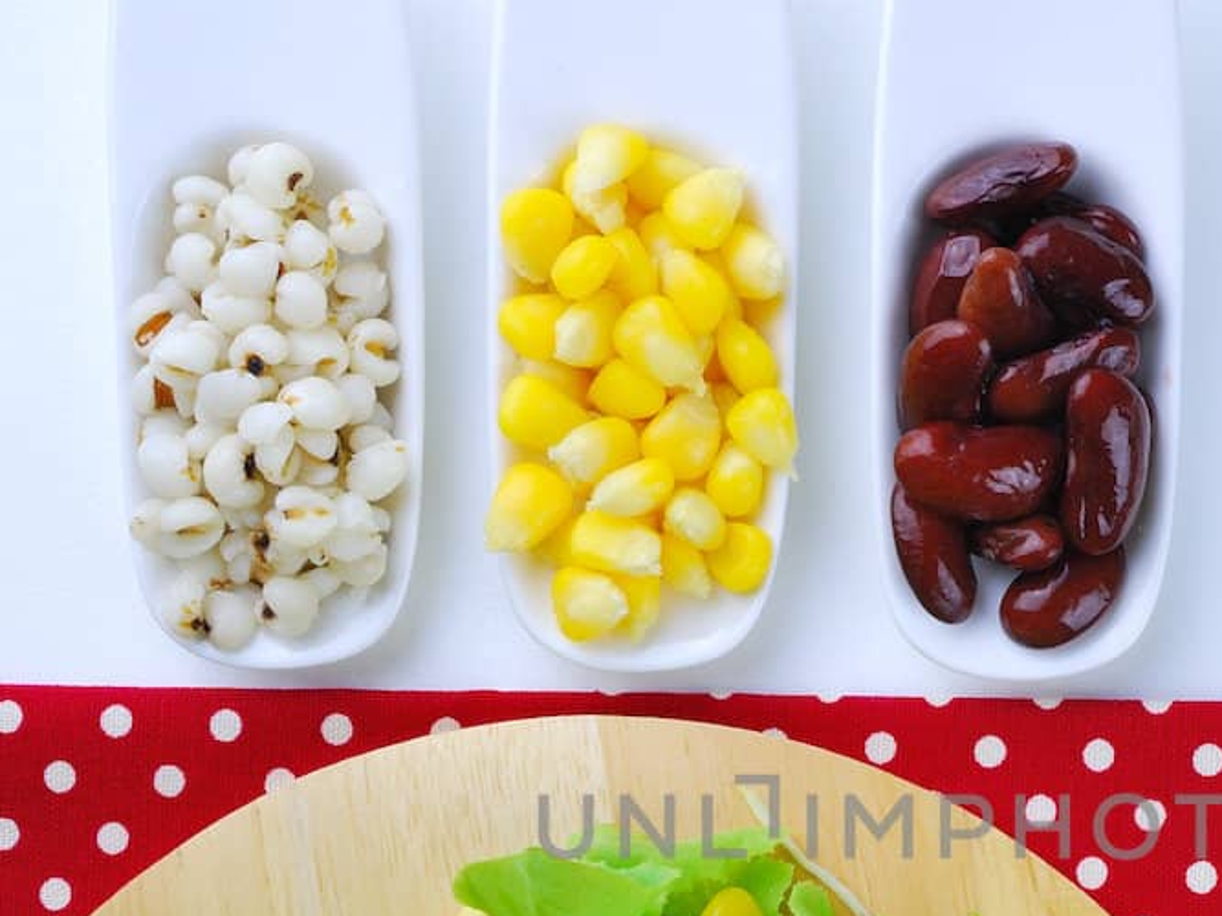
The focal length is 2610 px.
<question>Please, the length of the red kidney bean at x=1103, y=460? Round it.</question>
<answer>2 cm</answer>
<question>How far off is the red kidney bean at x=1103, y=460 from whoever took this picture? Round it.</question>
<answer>34 cm</answer>
